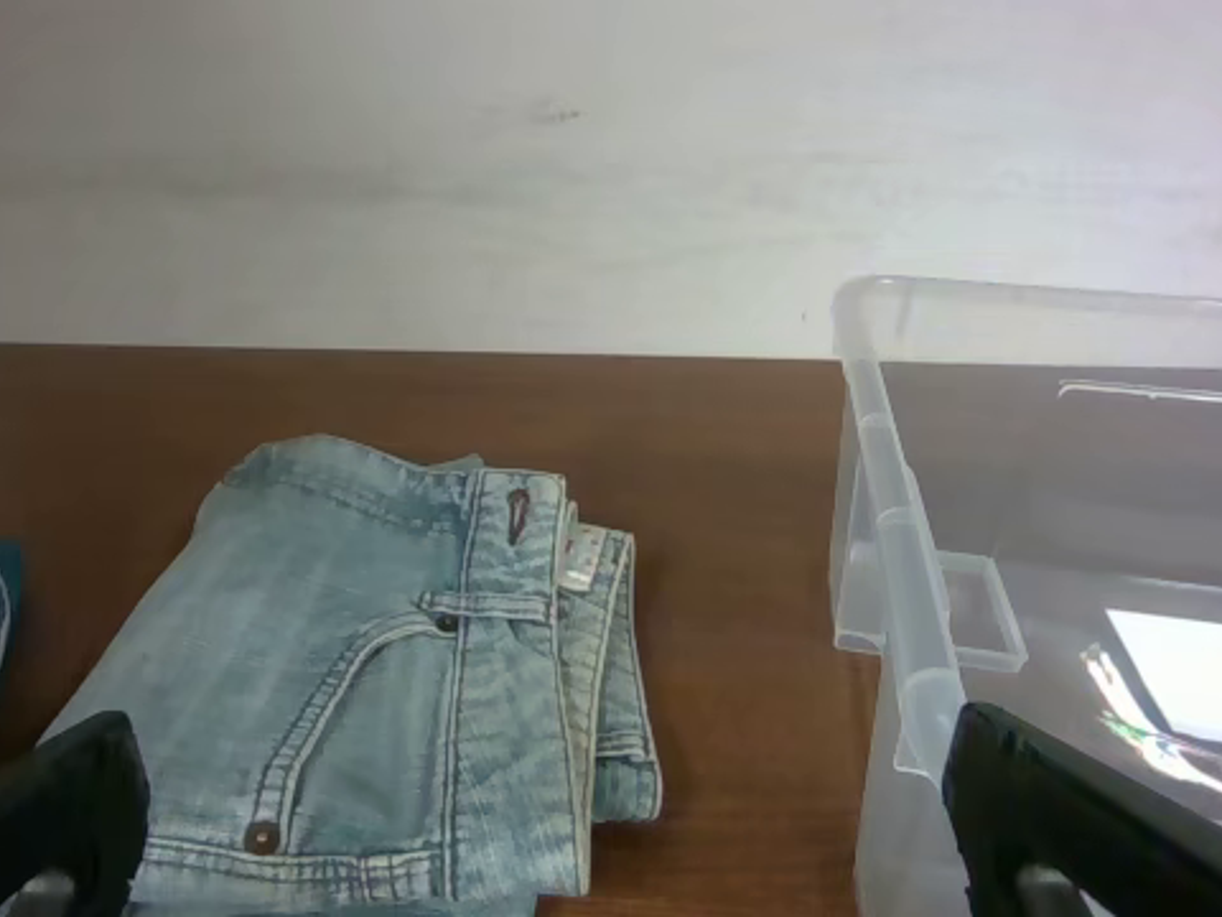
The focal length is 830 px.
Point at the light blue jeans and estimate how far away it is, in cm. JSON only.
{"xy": [378, 691], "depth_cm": 29.0}
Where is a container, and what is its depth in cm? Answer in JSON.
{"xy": [1101, 513], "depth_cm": 38.3}
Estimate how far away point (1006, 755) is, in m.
0.083
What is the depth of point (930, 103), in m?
0.533
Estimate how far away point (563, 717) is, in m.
0.277
